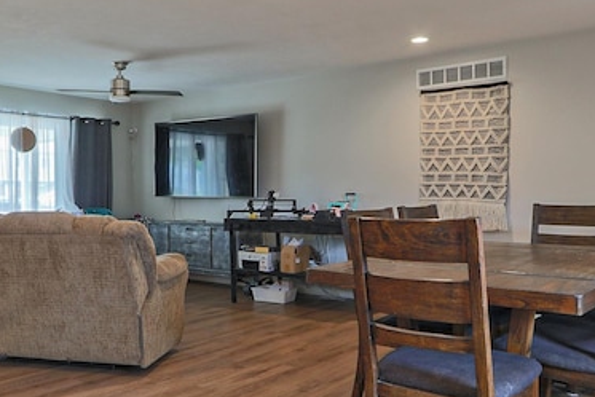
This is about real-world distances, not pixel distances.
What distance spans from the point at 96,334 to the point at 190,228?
328 cm

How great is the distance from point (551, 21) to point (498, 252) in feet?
7.07

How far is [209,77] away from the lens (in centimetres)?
622

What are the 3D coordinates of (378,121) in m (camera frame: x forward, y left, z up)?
(5.66, -0.76, 0.71)

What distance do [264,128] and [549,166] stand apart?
9.62 feet

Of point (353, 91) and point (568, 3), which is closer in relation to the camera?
point (568, 3)

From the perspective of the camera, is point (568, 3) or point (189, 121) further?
point (189, 121)

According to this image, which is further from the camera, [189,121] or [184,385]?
[189,121]

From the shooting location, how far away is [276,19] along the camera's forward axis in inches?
166

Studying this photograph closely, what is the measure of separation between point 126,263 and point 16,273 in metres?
0.73

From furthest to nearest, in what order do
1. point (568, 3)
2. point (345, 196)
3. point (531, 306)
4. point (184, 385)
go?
point (345, 196) → point (568, 3) → point (184, 385) → point (531, 306)

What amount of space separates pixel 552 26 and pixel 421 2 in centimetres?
124

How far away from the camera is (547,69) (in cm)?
482

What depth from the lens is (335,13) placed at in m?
4.07

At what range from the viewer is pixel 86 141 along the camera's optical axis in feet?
23.5

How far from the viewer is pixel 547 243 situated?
3776 millimetres

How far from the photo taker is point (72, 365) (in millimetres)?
3515

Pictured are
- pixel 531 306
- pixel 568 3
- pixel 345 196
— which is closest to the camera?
pixel 531 306

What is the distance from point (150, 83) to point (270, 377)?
414cm

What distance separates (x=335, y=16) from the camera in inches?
163

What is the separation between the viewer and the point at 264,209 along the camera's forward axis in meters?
6.10

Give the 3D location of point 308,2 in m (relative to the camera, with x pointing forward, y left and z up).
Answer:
(3.83, -0.07, 1.24)

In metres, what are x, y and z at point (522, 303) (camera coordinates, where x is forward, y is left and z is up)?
(1.91, -0.71, -0.33)
